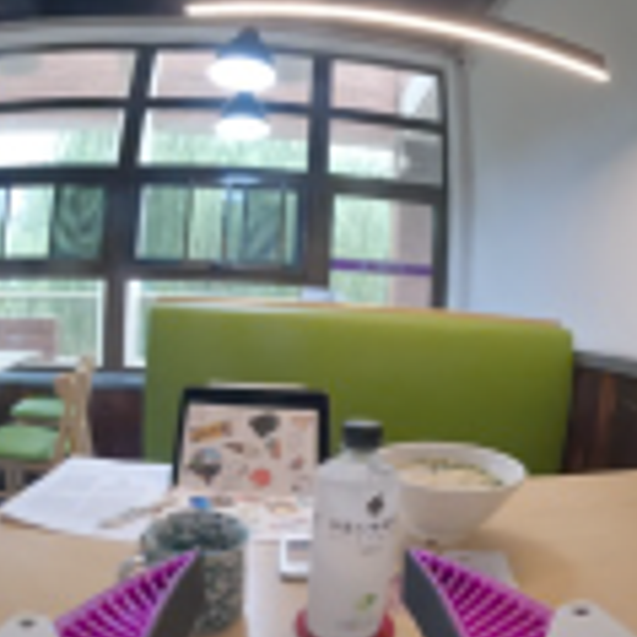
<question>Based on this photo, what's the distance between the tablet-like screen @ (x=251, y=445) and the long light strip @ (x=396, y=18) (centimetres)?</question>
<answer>around 112.2 centimetres</answer>
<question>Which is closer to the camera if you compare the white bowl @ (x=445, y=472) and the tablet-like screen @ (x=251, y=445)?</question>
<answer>the white bowl</answer>
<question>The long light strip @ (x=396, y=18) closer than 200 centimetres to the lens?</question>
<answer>yes</answer>
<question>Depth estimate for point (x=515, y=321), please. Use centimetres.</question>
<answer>around 142.7 centimetres</answer>
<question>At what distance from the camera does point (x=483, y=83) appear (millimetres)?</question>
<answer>around 2791 millimetres</answer>
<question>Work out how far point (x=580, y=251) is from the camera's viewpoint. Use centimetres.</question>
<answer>around 176.4 centimetres</answer>
